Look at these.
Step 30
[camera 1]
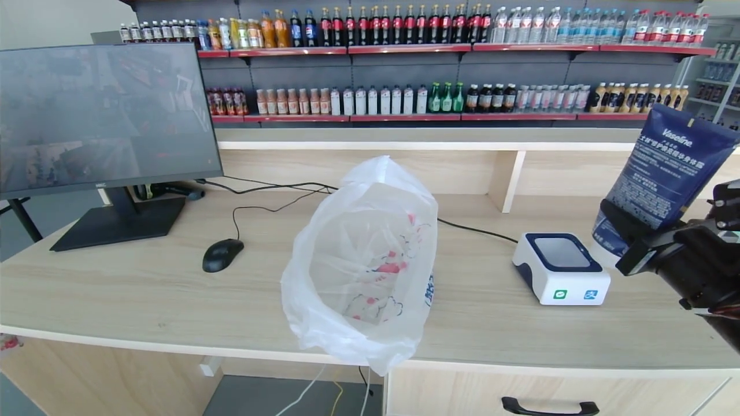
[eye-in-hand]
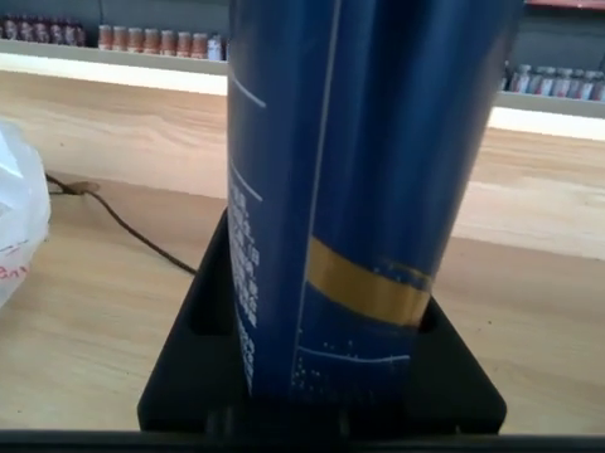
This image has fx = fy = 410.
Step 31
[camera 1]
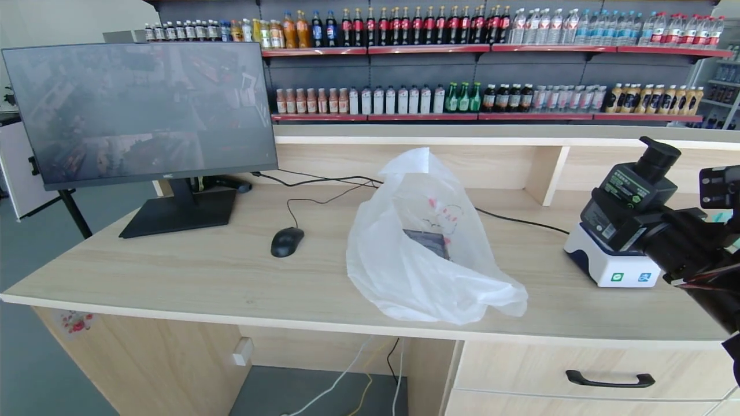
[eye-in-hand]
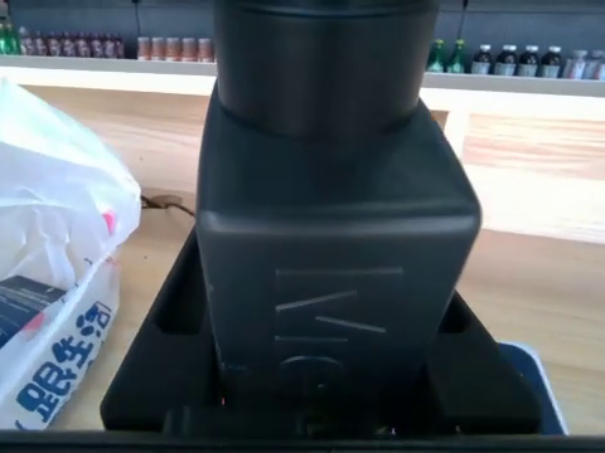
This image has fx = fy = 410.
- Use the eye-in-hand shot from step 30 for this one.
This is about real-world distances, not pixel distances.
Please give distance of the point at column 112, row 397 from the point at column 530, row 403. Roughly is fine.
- I get 0.27 m.
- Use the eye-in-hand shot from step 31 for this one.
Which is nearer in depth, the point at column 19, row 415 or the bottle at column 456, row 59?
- That would be the point at column 19, row 415.
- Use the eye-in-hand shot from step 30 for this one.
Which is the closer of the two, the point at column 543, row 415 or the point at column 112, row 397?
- That's the point at column 112, row 397.
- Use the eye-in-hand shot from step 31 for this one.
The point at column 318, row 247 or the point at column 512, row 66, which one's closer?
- Pretty sure it's the point at column 318, row 247.
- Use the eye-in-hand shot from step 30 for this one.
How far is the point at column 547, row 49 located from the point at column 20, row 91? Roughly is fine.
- 1.95 m
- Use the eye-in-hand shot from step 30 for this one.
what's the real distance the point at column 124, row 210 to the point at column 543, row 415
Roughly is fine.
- Around 0.42 m.
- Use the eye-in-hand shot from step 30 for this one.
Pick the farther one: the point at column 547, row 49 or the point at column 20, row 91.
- My answer is the point at column 547, row 49.
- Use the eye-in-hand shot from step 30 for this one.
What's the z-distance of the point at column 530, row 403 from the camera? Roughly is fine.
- About 0.28 m.
